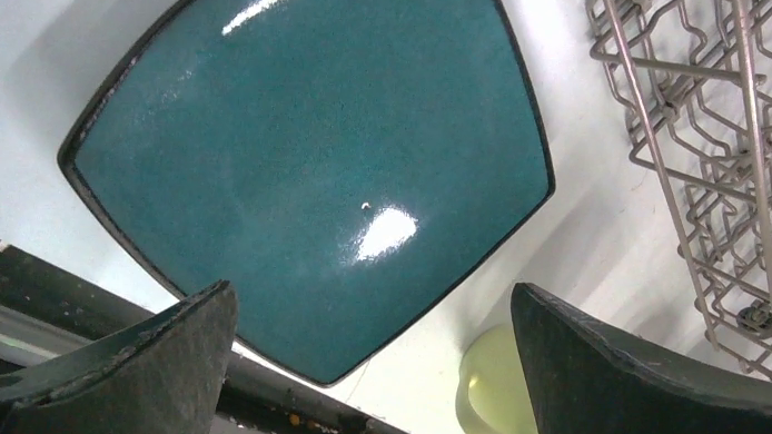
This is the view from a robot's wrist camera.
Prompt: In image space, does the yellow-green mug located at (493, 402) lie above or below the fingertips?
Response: below

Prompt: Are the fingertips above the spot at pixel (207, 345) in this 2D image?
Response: yes

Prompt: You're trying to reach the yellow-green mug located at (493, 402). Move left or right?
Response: right

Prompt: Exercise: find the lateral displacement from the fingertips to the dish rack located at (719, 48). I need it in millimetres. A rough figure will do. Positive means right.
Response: +224

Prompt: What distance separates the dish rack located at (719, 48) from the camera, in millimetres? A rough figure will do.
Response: 305

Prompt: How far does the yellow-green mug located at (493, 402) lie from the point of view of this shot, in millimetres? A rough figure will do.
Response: 283

